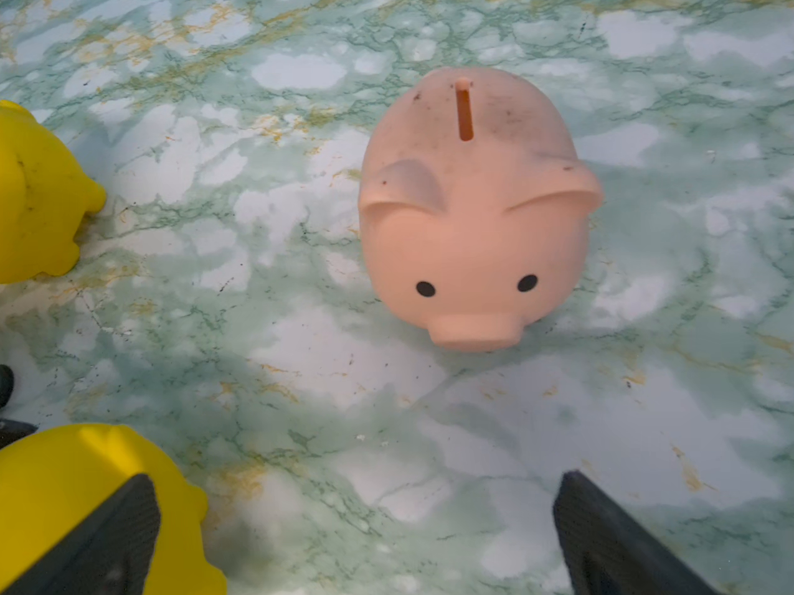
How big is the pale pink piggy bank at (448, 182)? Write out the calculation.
Actual span ~ 10.2 cm
Endpoints: (386, 113), (559, 304)
Apparent span = sqrt((559 - 386)**2 + (304 - 113)**2) = 258 px
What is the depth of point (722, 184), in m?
0.23
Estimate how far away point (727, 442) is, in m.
0.18
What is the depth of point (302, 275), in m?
0.26
